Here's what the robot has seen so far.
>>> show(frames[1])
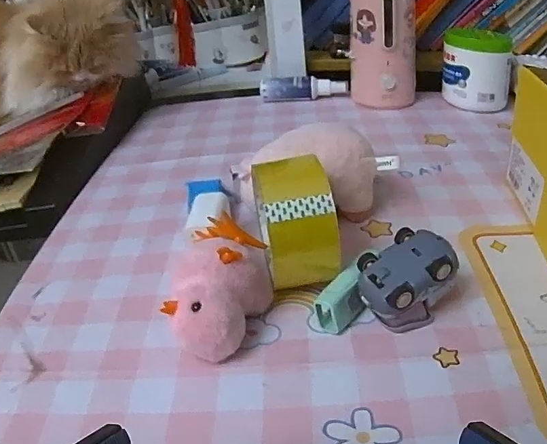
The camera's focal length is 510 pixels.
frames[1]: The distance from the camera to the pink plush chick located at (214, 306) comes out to 0.29 meters.
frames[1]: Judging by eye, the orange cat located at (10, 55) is 0.57 meters from the camera.
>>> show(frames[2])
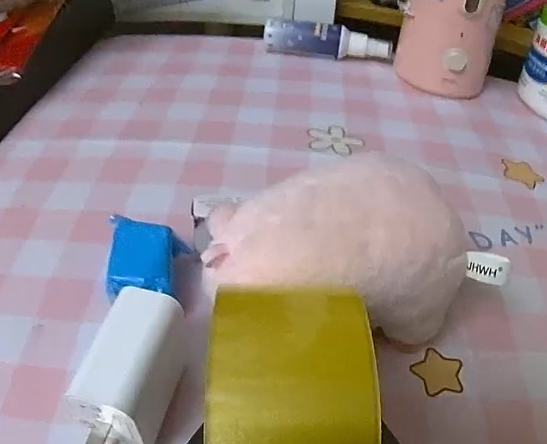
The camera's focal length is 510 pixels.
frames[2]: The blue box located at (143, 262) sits 0.22 meters from the camera.
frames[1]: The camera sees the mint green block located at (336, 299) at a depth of 0.30 meters.
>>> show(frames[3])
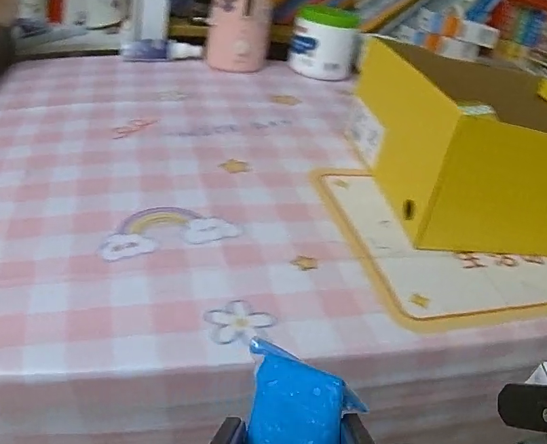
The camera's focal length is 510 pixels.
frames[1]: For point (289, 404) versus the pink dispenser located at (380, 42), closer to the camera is point (289, 404).
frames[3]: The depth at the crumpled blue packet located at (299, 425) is 0.14 meters.
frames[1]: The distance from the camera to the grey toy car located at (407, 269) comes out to 0.29 meters.
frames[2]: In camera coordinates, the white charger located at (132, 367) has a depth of 0.16 meters.
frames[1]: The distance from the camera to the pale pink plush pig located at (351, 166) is 0.39 meters.
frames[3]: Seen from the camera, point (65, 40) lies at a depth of 0.79 meters.
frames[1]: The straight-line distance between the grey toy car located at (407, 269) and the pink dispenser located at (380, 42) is 0.40 meters.
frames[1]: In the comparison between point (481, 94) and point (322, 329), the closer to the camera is point (322, 329).
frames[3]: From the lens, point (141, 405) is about 0.27 meters away.
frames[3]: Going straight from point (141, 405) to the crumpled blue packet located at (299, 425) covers 0.16 meters.
